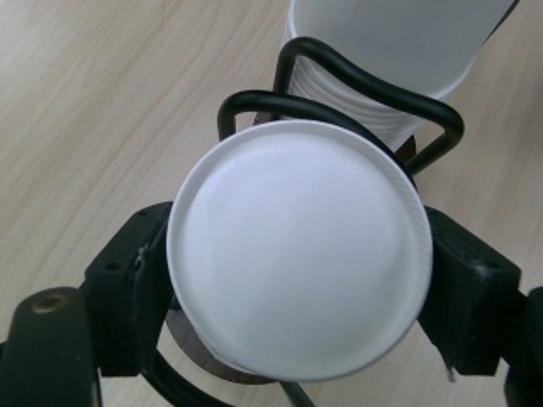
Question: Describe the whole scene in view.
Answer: A round white object, which looks like a paper cup seen end-on, sits between two black gripper jaws. Behind it are bent black rods or wires and another white, ridged cup-like object. Everything is above a pale wood-grain surface.

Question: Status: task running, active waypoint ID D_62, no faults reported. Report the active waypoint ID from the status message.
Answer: The active waypoint ID is D_62.

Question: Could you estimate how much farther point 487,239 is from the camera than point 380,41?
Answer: 12.8 cm

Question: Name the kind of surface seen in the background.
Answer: It is a pale surface with a wood-grain pattern.

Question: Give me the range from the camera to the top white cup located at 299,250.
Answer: 7.8 cm

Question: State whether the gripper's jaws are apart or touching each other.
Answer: Apart, on either side of a white object

